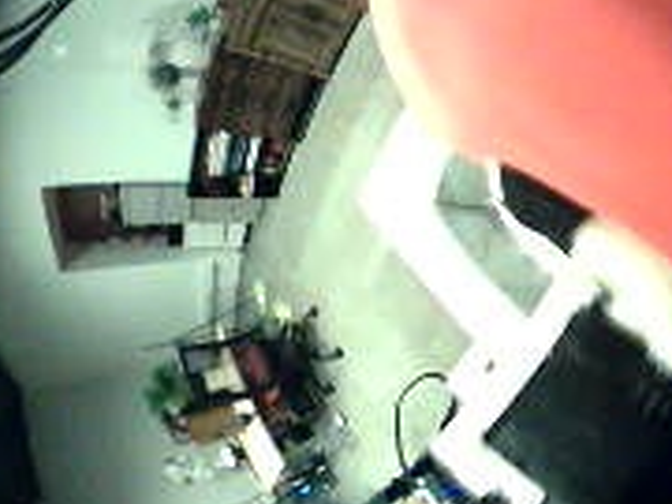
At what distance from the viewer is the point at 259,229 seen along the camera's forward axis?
314.8 cm

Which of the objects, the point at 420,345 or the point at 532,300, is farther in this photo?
the point at 420,345

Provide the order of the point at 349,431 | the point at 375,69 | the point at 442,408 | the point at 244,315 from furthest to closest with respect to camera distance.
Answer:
the point at 244,315
the point at 349,431
the point at 375,69
the point at 442,408

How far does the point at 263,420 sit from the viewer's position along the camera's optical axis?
1.984 metres

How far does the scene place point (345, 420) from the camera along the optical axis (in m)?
2.079

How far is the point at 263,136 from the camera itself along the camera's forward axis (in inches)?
84.55

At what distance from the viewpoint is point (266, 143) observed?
2.395 metres

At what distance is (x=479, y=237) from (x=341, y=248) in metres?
1.698

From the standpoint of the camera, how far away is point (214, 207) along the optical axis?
2.663 meters

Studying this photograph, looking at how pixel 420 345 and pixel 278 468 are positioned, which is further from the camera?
pixel 278 468

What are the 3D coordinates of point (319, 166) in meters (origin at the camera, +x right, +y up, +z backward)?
(-0.142, 0.629, -2.074)

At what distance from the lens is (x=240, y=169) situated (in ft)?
7.791

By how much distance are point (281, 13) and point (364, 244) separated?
1.568 meters

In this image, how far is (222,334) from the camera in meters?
2.504

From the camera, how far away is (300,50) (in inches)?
66.74

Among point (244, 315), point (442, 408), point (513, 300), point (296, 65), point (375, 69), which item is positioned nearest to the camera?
point (513, 300)

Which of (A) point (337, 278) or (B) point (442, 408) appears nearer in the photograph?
(B) point (442, 408)

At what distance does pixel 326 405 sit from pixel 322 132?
2183 mm

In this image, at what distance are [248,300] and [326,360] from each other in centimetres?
190.3

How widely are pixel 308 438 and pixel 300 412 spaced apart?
31.2 cm

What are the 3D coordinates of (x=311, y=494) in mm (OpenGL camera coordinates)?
(-439, -2430, -2362)

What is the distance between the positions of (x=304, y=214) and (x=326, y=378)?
133.6 cm

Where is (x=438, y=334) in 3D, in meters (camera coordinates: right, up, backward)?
(0.481, -0.408, -1.267)
